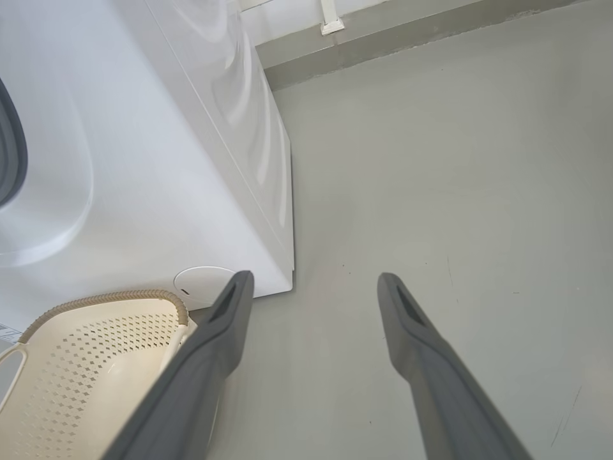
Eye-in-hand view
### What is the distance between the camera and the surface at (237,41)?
about 0.443 m

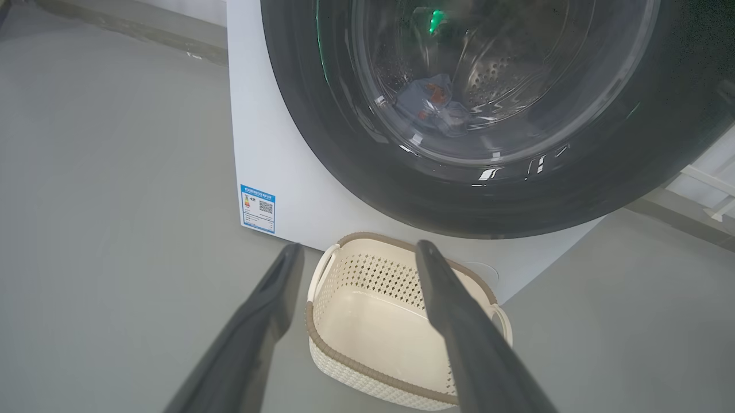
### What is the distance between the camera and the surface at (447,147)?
about 0.391 m

